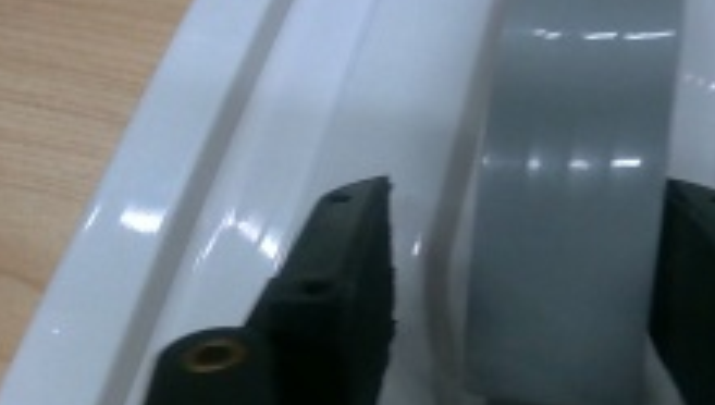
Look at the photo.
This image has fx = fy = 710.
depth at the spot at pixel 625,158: 9.2 cm
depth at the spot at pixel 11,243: 14.0 cm
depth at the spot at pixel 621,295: 8.4 cm
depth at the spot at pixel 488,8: 15.7 cm
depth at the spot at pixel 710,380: 7.5 cm
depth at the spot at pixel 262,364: 6.9 cm
